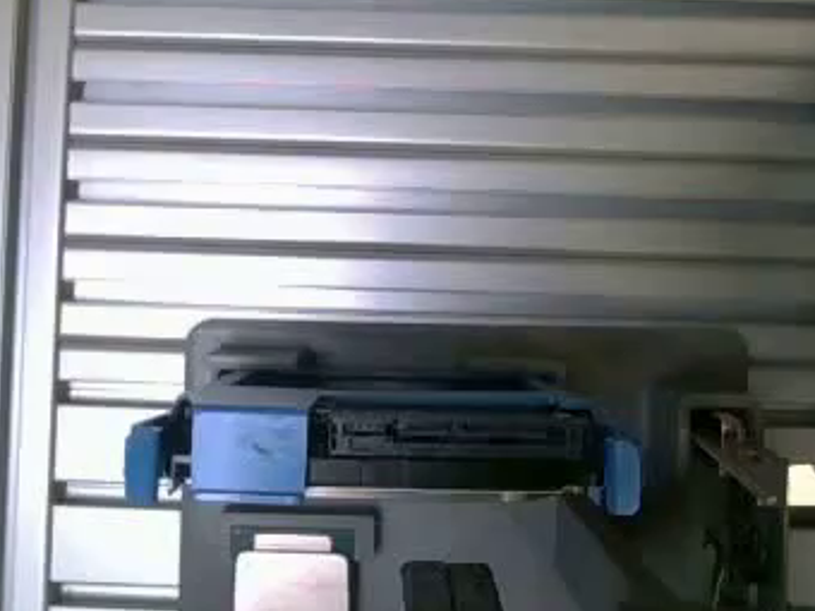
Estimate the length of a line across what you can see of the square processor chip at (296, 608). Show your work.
Physical span ~ 4.2 cm
Endpoints: (233, 608), (348, 608)
Span in pixels = 348 - 233 = 115 px
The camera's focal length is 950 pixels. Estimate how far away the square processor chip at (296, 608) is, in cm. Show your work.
Depth = focal length * physical span / span in pixels = 950 * 4.2 / 115 = 34.7 cm
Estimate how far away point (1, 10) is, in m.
0.378
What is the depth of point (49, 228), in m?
0.375
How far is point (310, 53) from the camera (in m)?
0.377
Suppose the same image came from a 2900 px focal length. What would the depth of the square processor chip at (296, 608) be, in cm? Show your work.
Depth = focal length * physical span / span in pixels = 2900 * 4.2 / 115 = 105.9 cm
